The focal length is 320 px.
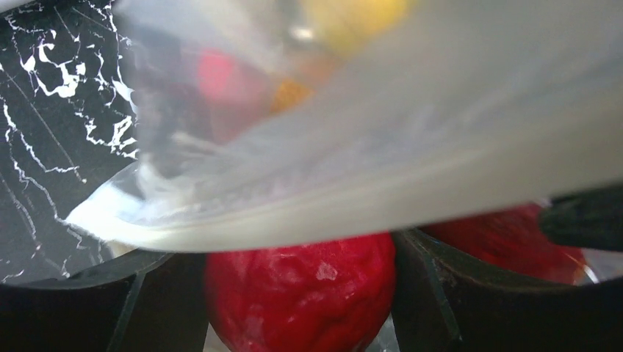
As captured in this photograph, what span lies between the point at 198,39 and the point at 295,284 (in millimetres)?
165

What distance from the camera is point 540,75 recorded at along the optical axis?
186 millimetres

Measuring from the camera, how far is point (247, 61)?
0.621ft

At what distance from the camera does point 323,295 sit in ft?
0.300

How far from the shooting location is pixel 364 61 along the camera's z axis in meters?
0.187

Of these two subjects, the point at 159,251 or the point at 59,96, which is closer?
the point at 159,251

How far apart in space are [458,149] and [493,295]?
0.444 feet

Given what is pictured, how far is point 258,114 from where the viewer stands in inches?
7.34

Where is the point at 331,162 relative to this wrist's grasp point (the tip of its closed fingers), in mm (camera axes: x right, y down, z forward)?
(17, -27, 36)

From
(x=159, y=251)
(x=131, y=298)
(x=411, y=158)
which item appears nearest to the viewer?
(x=131, y=298)

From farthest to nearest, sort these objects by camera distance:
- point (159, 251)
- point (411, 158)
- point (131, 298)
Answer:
1. point (411, 158)
2. point (159, 251)
3. point (131, 298)

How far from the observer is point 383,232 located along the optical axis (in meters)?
0.109

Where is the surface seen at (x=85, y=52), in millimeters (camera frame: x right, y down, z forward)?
(-137, -79, 196)

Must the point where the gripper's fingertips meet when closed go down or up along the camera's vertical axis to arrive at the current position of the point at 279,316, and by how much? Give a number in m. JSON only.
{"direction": "down", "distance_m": 0.022}

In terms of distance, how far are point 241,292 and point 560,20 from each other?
230 mm

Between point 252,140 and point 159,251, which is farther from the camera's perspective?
point 252,140

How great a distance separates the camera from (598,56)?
0.181 metres

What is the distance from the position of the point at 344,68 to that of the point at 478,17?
8.7 centimetres

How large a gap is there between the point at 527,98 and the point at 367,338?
0.171 meters

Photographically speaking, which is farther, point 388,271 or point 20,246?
point 20,246

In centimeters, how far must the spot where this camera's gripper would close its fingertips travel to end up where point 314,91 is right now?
7.9

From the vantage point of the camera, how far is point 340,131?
7.27 inches

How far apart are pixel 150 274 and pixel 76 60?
0.606ft

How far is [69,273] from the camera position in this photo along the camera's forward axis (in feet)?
0.606

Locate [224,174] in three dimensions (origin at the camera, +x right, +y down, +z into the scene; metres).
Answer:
(-0.048, -0.003, 0.188)

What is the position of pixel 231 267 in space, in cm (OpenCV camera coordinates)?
(-2.3, 2.7, 9.9)

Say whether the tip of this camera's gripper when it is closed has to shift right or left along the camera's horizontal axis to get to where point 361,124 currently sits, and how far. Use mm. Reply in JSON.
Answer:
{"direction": "right", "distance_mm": 35}
